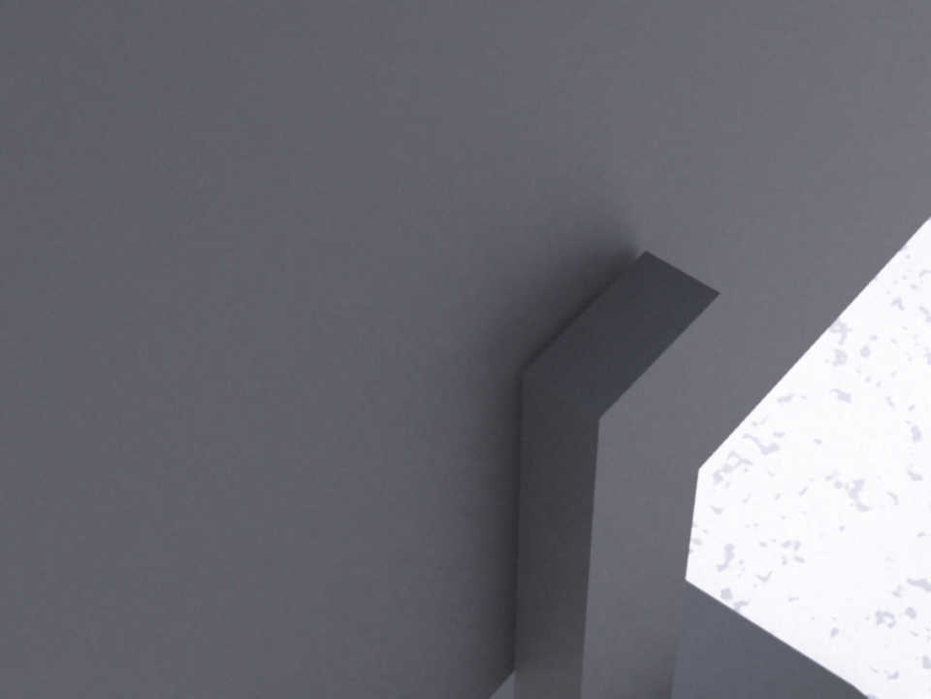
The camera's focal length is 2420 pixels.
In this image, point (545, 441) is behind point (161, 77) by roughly 21.3 centimetres.
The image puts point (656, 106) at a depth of 62.3 centimetres.
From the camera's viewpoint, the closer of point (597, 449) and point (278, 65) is point (278, 65).
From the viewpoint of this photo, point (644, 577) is 72.0 centimetres away.
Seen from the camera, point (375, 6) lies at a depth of 48.4 centimetres.
